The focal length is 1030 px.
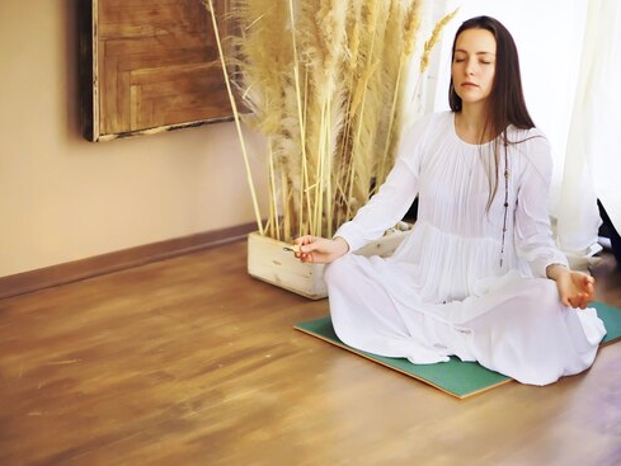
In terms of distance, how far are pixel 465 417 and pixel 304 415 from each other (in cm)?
42

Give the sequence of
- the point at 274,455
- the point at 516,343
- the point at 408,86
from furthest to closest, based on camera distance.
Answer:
the point at 408,86 → the point at 516,343 → the point at 274,455

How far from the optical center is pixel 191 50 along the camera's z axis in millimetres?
3765

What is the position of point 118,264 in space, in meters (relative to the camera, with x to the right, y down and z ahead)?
(-0.71, 0.12, 3.78)

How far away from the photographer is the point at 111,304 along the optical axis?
3.41 metres

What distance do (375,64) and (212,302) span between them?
0.96 metres

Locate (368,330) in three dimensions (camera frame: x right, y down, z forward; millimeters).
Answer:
(177, 296, 3109)

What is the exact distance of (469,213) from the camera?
314 centimetres

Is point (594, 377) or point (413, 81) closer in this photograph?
point (594, 377)

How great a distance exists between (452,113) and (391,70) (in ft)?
1.69

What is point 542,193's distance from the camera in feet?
10.1

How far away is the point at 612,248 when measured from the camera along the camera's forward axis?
3.99 metres

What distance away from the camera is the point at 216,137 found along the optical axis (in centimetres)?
403

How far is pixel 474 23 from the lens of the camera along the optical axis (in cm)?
303

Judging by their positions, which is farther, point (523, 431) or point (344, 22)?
point (344, 22)

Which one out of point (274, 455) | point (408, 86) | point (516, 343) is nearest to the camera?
point (274, 455)

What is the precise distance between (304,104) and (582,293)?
1254mm

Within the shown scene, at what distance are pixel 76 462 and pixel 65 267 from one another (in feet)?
4.44

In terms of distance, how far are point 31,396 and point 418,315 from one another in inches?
45.1

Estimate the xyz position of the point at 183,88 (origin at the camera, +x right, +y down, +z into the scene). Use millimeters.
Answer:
(-466, -531, 3771)

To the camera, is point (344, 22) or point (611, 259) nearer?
point (344, 22)

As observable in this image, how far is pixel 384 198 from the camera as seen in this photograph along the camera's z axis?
10.6 ft

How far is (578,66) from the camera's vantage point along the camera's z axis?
156 inches
